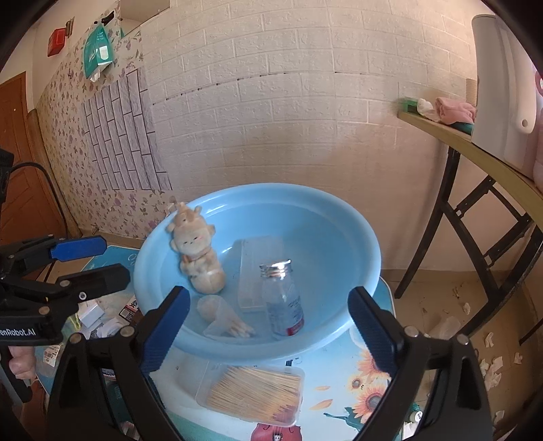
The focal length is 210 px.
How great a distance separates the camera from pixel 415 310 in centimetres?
70.9

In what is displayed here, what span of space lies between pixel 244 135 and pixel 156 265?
566mm

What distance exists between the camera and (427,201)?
594 millimetres

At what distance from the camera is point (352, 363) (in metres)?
0.17

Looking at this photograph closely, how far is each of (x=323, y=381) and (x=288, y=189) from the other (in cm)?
25.1

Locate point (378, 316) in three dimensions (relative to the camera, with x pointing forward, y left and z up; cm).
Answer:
(7.6, -4.7, -3.8)

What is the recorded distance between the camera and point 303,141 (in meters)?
0.61

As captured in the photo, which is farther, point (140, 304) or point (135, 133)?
point (135, 133)

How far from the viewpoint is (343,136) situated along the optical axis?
1.853 ft

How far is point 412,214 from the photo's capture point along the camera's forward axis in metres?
0.64

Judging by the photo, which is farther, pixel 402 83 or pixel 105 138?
pixel 105 138

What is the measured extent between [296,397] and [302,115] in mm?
655

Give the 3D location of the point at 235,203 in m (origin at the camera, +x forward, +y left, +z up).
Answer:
(0.309, 0.051, 0.038)

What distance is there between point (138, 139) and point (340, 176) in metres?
0.86

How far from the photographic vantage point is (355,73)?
1.423ft

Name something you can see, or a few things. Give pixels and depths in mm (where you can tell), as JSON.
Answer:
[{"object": "toy", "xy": [198, 261], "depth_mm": 234}, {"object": "toothpick box", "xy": [255, 393], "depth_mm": 149}, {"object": "basin", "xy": [359, 244], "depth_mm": 202}, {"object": "bottle", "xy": [283, 301]}]

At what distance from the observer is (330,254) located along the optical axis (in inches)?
9.91

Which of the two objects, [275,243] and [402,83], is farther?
[402,83]
